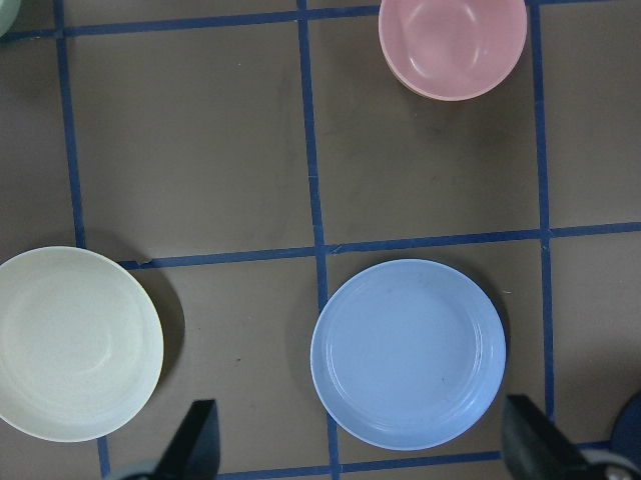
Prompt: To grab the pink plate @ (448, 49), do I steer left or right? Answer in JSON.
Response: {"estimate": "right"}

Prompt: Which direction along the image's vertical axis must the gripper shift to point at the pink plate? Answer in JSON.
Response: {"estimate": "up"}

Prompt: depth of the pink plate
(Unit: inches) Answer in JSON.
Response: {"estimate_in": 18.4}

